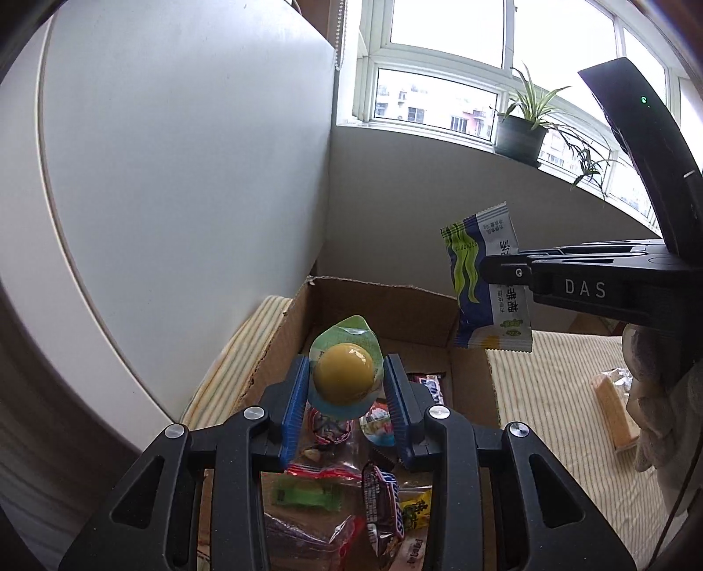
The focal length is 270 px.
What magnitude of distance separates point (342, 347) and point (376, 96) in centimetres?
137.2

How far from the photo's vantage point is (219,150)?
18.6 cm

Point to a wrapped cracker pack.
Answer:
[612, 411]

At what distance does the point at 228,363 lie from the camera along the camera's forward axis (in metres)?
0.240

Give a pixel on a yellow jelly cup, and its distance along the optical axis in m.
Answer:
(346, 378), 0.099 m

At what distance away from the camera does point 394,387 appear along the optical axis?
3.56 inches

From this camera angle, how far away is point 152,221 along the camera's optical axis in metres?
0.132

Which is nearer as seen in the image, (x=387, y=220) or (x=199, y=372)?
(x=199, y=372)

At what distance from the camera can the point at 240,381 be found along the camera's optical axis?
0.228 m

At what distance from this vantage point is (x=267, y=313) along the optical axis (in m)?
0.314

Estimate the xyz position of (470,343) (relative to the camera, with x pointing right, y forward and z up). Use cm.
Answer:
(9.0, 18.1, -3.8)

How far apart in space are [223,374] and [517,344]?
0.819 feet

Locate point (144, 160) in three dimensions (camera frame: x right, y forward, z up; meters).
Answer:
(-0.118, 0.111, 0.076)

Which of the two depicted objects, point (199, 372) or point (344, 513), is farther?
point (199, 372)

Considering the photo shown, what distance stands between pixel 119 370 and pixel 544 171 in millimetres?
850

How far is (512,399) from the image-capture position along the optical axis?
0.227 meters

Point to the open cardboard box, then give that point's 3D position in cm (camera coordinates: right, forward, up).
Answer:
(386, 307), at (4.0, 27.0, -1.6)

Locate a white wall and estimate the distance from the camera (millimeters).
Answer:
[175,175], 143 millimeters

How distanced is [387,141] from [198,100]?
0.519 meters

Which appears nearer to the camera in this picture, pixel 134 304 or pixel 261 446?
pixel 261 446

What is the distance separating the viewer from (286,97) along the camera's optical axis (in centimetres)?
28.5

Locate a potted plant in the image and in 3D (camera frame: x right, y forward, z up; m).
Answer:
(520, 131), at (0.436, 0.486, 0.403)

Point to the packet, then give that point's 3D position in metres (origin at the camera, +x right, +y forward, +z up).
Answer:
[486,286], at (0.098, 0.171, 0.004)
